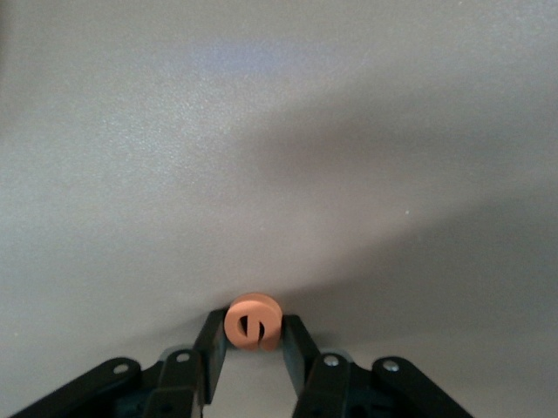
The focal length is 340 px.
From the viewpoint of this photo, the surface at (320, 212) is 141 mm away.
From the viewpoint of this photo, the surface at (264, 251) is 147 mm away.
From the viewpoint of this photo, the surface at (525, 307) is 142 mm away.
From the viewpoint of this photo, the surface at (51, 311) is 162 mm away.
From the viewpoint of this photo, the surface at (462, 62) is 124 mm away.
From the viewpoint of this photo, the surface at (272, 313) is 144 mm away.
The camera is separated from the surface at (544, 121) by 126 mm.
